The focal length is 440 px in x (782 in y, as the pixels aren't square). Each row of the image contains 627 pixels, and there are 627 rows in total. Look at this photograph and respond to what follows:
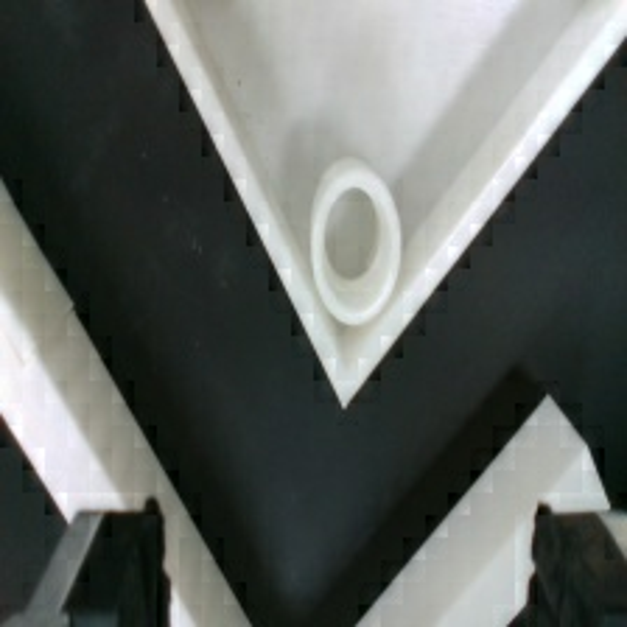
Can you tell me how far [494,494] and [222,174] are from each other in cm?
13.8

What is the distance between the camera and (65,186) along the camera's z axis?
0.178 meters

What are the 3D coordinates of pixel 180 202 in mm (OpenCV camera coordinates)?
(-56, -24, 181)

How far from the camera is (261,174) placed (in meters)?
0.164

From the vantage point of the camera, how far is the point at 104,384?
0.601ft

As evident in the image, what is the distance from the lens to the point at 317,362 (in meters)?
0.195

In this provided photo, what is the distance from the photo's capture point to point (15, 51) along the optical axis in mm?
169

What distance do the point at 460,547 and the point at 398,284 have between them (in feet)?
0.244

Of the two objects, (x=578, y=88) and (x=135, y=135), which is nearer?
(x=578, y=88)

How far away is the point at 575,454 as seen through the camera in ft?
0.584

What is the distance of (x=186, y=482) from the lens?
0.202 metres

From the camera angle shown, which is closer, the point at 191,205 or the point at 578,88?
the point at 578,88

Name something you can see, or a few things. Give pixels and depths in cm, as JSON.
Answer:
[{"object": "tabletop", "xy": [166, 197], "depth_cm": 18.0}]

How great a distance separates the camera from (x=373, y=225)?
18.3 centimetres

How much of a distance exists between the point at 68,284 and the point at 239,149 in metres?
0.090

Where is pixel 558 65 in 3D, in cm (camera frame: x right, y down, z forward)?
(8.8, -5.0, 16.3)

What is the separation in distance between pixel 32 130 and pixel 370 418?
0.506 ft
